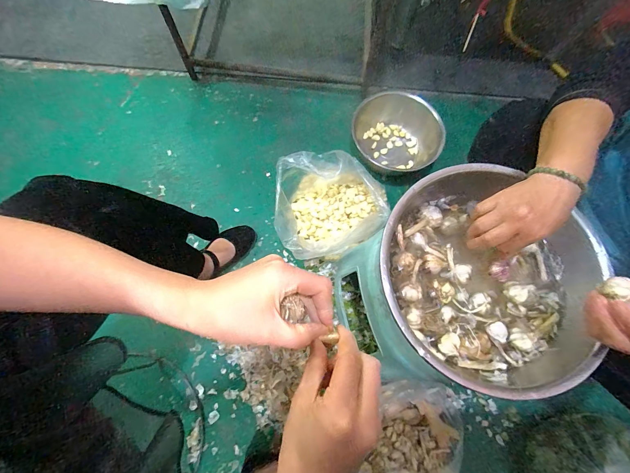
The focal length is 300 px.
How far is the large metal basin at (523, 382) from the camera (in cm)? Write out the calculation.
Opposite edges: (495, 165), (496, 398)
Physical span ≈ 32.2 cm
Span in pixels = √((496 - 495)² + (398 - 165)²) = 233 px
Depth = focal length × physical span / span in pixels = 300 × 32.2 / 233 = 41.5 cm
